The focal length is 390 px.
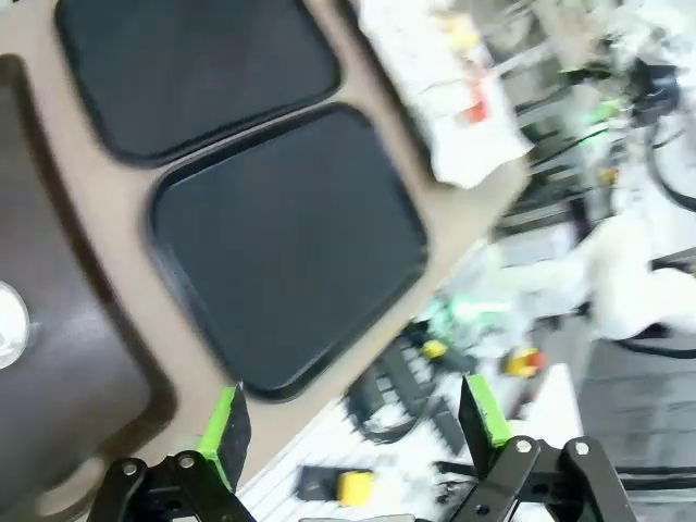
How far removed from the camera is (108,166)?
0.32 metres

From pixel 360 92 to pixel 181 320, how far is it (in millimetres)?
391

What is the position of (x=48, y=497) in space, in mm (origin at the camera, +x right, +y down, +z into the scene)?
(-263, 203, 227)

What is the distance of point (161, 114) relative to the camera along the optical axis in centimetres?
35.2

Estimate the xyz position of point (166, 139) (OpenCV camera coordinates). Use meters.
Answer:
(-0.182, -0.127, 0.354)

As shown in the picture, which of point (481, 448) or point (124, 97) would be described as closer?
point (481, 448)

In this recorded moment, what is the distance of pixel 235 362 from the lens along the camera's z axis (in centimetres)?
37.0

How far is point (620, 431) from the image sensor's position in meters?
2.98

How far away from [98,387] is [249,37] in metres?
0.43

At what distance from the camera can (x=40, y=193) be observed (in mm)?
271

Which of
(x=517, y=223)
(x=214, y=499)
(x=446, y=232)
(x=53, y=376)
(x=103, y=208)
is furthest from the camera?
(x=517, y=223)

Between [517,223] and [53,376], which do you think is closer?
[53,376]

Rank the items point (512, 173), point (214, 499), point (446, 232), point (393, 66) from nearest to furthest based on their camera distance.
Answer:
point (214, 499)
point (393, 66)
point (446, 232)
point (512, 173)

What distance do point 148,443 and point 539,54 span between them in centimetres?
294.0

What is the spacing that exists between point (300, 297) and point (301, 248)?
0.180ft

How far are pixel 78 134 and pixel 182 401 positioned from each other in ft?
0.90

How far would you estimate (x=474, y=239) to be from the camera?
653 millimetres

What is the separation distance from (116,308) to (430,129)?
46.1 cm

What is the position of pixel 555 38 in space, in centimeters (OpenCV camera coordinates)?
(139.8, -153.8, 209.2)

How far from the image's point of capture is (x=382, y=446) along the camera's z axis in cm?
65.8

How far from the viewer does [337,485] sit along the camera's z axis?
0.57 metres

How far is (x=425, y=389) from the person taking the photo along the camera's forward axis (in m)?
0.74

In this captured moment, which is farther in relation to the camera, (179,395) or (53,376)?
(179,395)
